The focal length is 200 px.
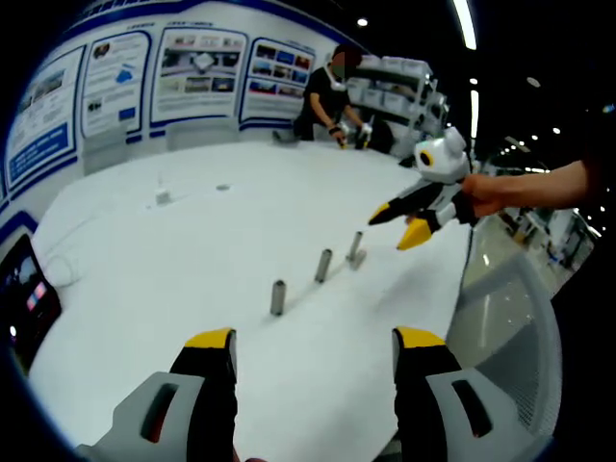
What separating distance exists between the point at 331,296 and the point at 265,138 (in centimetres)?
251.8

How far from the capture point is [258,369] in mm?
179

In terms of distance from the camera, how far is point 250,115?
6.567 ft

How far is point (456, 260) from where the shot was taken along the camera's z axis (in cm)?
43.1

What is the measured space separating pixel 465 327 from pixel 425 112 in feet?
10.99

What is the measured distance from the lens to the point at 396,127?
7.101ft

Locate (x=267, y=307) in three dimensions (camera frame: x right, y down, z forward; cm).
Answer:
(-5.7, 9.3, 24.9)

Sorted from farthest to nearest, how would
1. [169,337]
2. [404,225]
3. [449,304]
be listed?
[404,225] > [449,304] > [169,337]

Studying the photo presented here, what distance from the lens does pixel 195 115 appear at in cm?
156.0

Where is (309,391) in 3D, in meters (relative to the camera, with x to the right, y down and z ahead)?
(-0.002, 0.162, 0.168)

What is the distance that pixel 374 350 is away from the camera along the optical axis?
0.718 feet

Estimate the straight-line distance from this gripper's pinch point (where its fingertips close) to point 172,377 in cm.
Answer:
8.7

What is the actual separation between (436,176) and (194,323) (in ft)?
1.26

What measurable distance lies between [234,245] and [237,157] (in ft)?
1.93

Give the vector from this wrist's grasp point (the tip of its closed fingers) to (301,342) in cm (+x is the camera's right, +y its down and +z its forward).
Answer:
(-1.4, 6.7, 10.2)

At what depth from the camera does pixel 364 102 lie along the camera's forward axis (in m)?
2.24

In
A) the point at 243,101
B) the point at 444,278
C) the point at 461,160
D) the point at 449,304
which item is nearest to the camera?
the point at 461,160

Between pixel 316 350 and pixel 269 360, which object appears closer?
pixel 269 360

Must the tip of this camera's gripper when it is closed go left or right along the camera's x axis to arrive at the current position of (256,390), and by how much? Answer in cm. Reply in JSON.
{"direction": "left", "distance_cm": 5.9}

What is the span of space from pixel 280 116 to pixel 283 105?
0.16 metres

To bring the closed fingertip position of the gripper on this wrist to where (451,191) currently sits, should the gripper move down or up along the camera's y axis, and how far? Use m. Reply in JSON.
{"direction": "up", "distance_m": 0.120}

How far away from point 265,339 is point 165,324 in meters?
0.13

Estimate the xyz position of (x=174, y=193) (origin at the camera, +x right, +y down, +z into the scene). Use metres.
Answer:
(-0.358, -0.110, 0.443)

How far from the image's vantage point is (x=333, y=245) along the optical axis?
1.271ft

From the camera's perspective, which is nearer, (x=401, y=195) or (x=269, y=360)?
(x=269, y=360)

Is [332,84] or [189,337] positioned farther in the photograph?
[332,84]

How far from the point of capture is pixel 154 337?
0.17m
